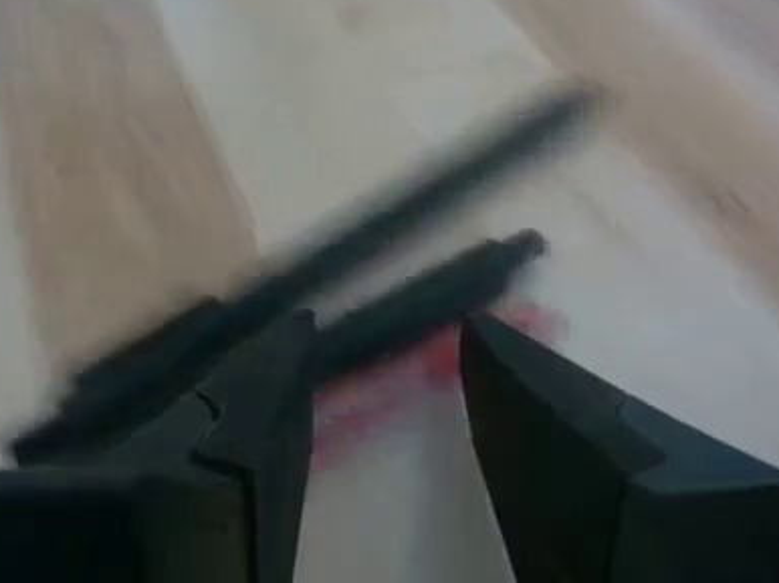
For the fingers to point straight at the black pen at (305, 271), how much horizontal and vertical travel is needed in m? Use a full sentence.
Pointing the fingers straight at the black pen at (305, 271) calls for a shift of 0.015 m to the left and 0.001 m up.
Measure how far the red marker at (386, 370) is from the gripper's fingertips. Report lengths in m. Reply in plain English.
Straight-line range from the fingertips to the red marker at (386, 370): 0.015 m.
Does the TCP fall short of the black pen at (305, 271) after 0.05 m along its heading? Answer yes or no.
no
